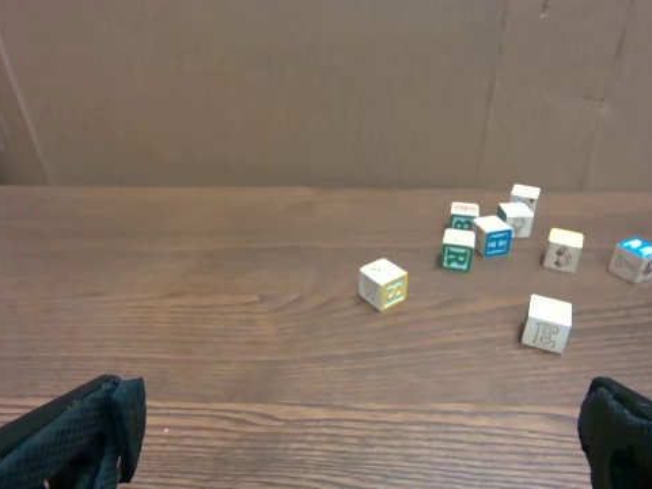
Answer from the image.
<question>Tell me which is closer to the gripper's fingertips, the cream cube seen at (x=565, y=239) or the white printed cube seen at (x=550, y=311). Return JSON.</question>
<answer>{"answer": "white printed cube"}</answer>
<question>Does the butterfly cube seen at (x=635, y=264) have to be shifted right or left in the frame to come in line with the gripper? Return JSON.</question>
<answer>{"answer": "left"}</answer>
